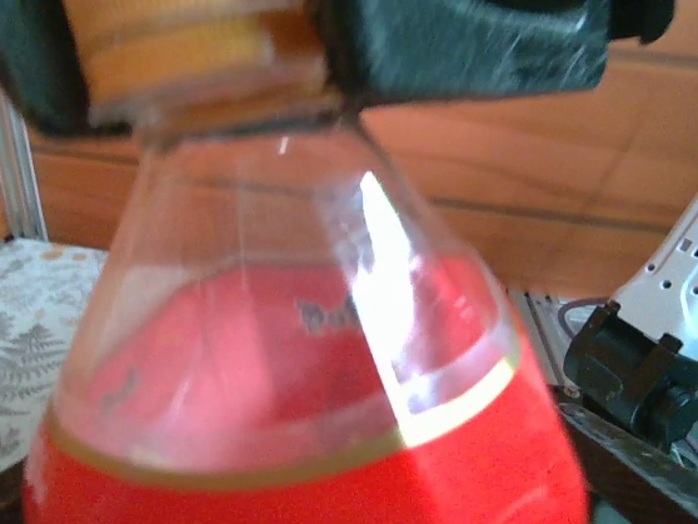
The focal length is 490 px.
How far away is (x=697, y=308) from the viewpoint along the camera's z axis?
332mm

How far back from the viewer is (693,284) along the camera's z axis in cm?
33.6

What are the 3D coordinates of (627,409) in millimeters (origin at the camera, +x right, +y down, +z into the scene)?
(198, 105, 350)

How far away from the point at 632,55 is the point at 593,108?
0.07 m

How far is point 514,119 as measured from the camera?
0.61 m

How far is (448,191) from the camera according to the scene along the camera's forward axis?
2.168 feet

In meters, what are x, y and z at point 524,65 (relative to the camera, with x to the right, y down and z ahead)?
(0.023, -0.026, 0.064)

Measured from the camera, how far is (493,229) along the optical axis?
0.68 meters

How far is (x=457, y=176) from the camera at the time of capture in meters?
0.65

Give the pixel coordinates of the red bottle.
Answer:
(309, 464)

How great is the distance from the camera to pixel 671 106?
58.3cm

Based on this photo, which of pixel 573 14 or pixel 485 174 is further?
pixel 485 174

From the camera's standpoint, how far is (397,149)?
0.64 metres

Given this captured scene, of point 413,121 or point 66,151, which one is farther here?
point 66,151

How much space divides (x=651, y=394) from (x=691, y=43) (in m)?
0.43

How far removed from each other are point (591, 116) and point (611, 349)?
348mm

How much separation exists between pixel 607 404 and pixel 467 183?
35.6cm

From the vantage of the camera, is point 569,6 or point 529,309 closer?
point 569,6
